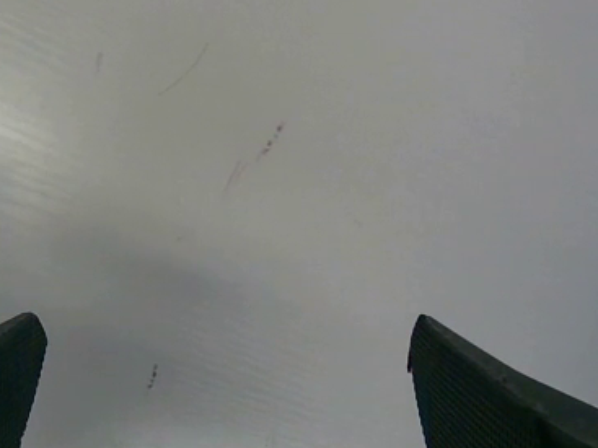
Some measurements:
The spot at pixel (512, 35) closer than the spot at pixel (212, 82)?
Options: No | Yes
No
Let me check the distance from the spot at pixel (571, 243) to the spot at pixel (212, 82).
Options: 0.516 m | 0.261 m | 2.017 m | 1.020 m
0.261 m
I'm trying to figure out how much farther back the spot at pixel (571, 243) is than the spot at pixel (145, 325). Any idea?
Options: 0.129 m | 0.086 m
0.129 m
